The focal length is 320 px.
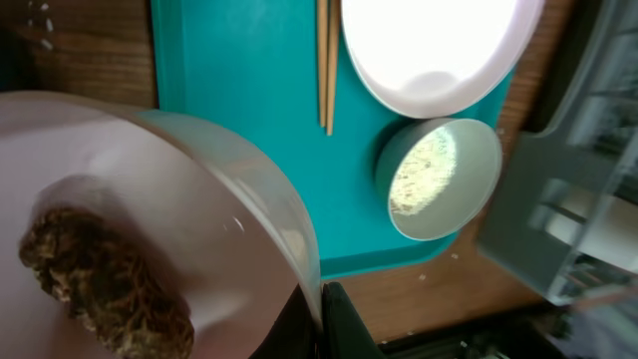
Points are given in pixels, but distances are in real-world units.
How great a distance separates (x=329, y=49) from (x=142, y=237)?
0.612ft

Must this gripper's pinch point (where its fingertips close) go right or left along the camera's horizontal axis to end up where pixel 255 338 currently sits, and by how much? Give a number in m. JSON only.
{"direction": "left", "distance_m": 0.025}

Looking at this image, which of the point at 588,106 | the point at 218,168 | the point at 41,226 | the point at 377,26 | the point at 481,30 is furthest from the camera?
the point at 588,106

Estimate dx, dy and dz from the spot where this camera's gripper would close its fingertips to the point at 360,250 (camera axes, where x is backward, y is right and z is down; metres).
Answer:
(-0.257, 0.044, 0.043)

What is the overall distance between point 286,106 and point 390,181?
0.105m

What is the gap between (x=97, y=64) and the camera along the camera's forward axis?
202 mm

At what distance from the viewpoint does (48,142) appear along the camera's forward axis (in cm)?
10.3

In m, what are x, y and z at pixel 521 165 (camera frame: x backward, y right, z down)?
(-0.363, 0.227, -0.018)

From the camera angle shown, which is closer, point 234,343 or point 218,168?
point 218,168

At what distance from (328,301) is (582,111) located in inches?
14.00

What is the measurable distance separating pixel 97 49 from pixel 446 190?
0.320 m

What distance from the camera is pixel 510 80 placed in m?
0.329

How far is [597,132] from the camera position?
0.300 metres

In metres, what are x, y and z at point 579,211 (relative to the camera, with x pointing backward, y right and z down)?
(-0.314, 0.254, 0.031)

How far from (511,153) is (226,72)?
32.5cm

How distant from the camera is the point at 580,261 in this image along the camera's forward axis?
42.4 centimetres

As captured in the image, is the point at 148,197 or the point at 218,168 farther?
the point at 148,197

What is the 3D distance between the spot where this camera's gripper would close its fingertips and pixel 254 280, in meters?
0.040

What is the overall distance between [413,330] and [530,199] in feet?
0.795

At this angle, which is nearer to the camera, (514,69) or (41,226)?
(41,226)

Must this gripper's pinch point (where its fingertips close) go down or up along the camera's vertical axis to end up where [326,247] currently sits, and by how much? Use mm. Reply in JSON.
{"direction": "down", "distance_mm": 35}

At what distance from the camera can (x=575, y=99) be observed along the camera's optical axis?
1.029ft

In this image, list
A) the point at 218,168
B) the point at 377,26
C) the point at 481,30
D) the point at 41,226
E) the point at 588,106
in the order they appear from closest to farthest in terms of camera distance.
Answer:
the point at 218,168, the point at 41,226, the point at 377,26, the point at 481,30, the point at 588,106

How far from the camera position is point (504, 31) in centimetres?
28.6

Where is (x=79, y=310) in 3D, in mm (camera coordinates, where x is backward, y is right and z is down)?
(-119, -89, 48)

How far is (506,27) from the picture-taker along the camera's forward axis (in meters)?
0.285

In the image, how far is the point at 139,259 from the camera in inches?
5.11
